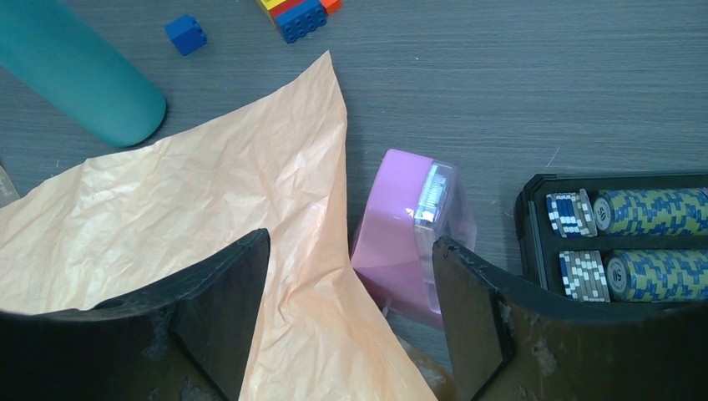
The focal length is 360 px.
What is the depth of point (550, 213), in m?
0.293
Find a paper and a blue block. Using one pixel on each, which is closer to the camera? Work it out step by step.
Paper: pixel (131, 216), depth ≈ 42.8 cm
Blue block: pixel (183, 29), depth ≈ 50.0 cm
Depths: 42.8 < 50.0
Closer: paper
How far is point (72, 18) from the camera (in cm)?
36.2
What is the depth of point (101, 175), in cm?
44.2
